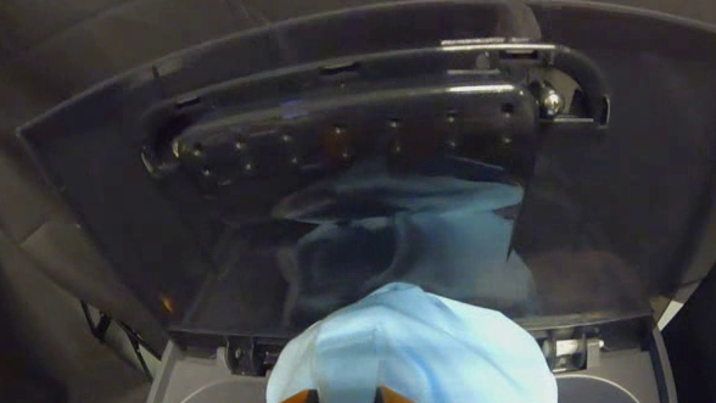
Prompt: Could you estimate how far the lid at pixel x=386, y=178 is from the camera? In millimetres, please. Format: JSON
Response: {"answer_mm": 170}

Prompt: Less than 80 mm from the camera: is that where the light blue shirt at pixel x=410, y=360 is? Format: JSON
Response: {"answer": false}

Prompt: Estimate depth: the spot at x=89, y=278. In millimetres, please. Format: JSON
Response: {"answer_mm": 760}

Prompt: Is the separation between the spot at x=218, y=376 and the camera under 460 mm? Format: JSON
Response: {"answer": true}

